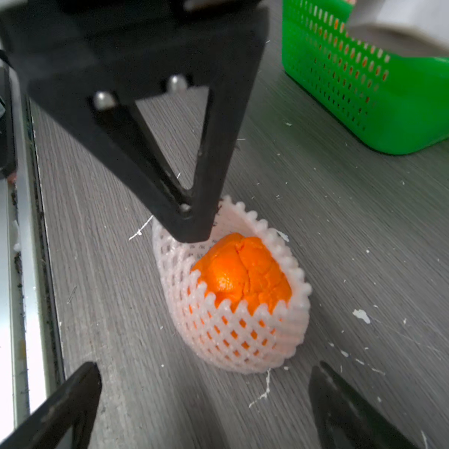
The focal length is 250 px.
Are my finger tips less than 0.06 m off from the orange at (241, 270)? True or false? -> True
